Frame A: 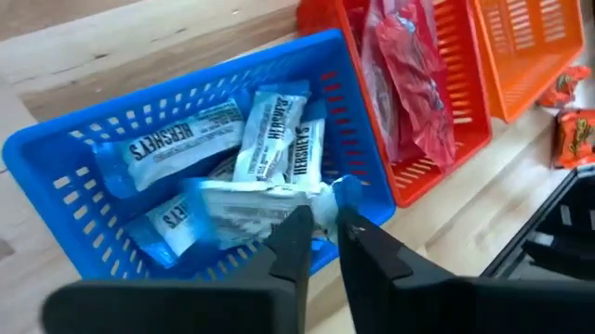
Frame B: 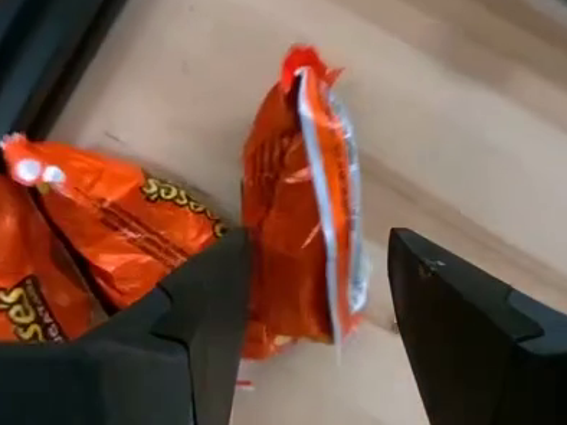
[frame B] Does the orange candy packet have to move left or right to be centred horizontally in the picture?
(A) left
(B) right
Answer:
B
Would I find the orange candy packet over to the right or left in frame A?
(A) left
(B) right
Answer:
B
